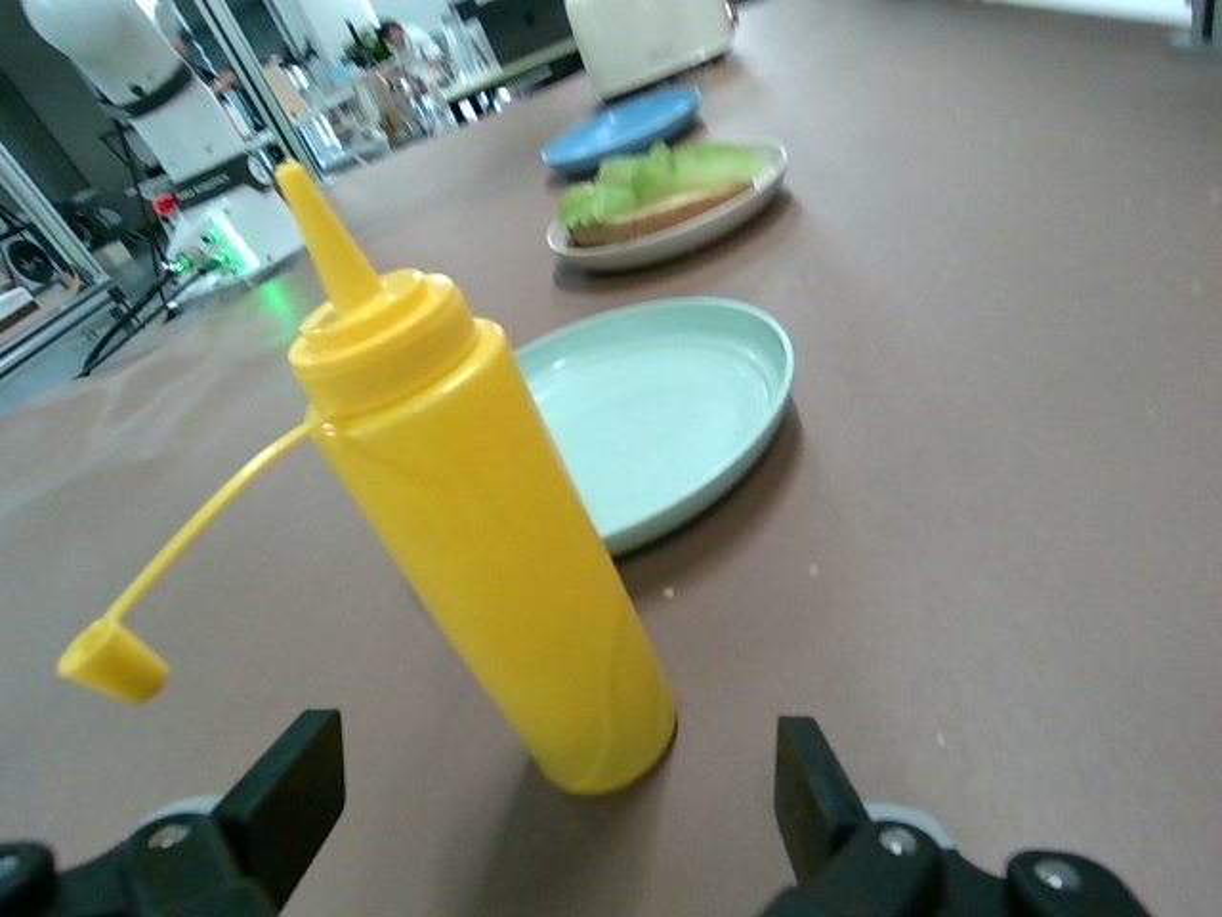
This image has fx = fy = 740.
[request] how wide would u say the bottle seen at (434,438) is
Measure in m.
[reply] Approx. 0.04 m.
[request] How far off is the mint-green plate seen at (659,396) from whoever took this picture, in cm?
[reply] Approx. 38 cm.
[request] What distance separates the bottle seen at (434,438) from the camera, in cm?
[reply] Approx. 15 cm.
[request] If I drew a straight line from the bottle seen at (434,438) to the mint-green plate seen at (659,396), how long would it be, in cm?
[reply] Approx. 24 cm.
